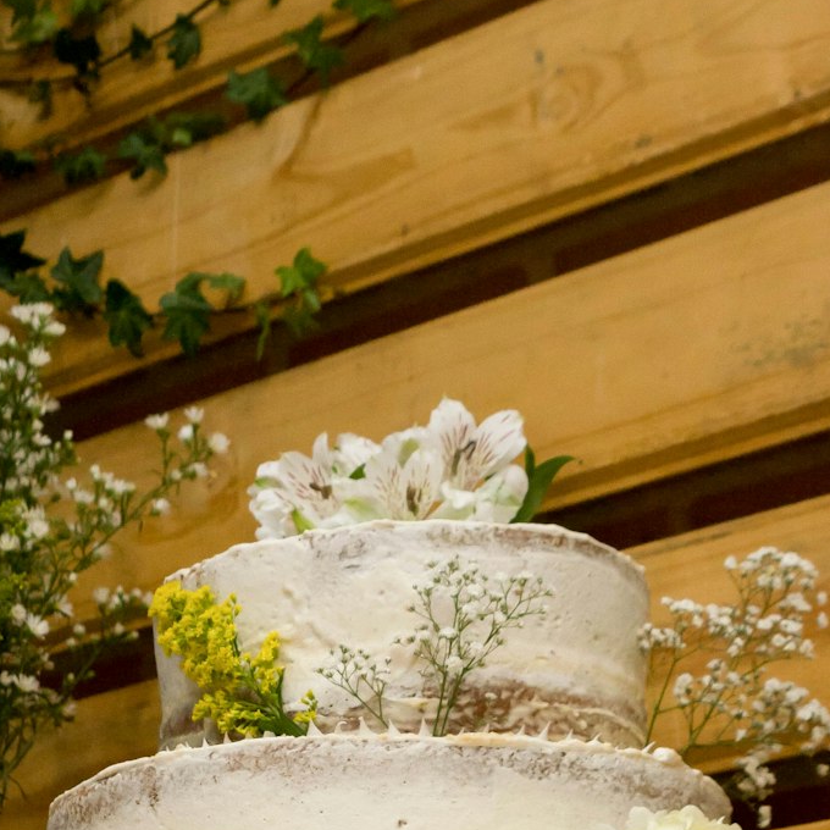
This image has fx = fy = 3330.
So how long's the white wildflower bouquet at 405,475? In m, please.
0.12 m

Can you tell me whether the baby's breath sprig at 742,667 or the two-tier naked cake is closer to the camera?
The two-tier naked cake

